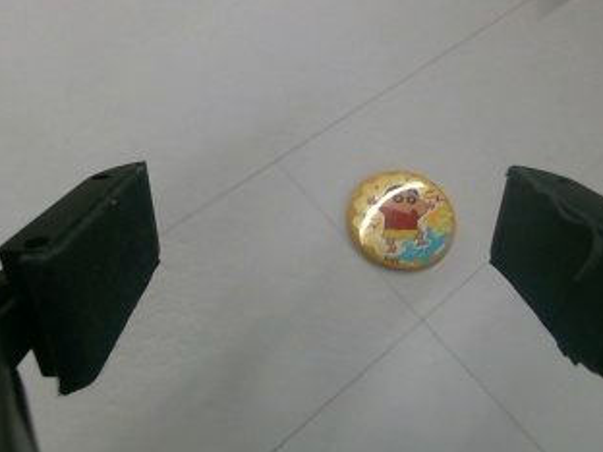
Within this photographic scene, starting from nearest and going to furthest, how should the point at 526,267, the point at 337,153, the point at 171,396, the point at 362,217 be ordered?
the point at 526,267, the point at 171,396, the point at 362,217, the point at 337,153

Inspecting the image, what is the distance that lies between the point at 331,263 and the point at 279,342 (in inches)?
1.47

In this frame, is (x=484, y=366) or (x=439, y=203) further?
(x=439, y=203)

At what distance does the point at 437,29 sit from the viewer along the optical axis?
0.231 meters

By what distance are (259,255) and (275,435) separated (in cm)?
6.6

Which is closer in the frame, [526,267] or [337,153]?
[526,267]

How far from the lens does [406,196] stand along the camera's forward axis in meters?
0.175

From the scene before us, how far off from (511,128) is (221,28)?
161mm

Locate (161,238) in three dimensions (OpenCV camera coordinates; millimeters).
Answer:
(-58, 5, 173)

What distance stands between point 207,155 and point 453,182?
0.111m

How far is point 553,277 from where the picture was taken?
79 mm

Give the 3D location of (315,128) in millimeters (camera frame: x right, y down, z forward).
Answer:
(7, -46, 200)

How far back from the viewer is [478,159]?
192mm

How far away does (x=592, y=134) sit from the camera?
199 millimetres

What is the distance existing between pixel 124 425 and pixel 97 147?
0.400ft

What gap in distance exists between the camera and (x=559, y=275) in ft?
0.253

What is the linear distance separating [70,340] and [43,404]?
99 mm

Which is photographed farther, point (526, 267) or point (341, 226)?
point (341, 226)

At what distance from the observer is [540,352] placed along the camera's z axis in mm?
153

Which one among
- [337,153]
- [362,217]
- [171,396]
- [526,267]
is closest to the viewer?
[526,267]

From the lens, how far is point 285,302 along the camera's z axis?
0.528ft

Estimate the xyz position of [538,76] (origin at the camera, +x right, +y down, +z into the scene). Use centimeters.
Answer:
(12.2, -7.7, 21.5)

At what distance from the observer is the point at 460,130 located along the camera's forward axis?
19.9 centimetres
